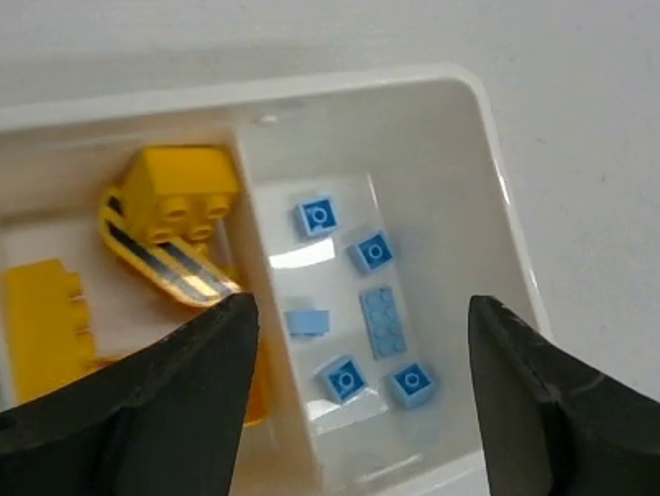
* **remaining end effector advance to the blue bricks near [371, 252]:** 10.7 cm
* **left/right shift for the yellow bricks near [46, 312]:** 11.3 cm to the left
* **distance, fingertips to the white tray near [360, 86]:** 10.3 cm
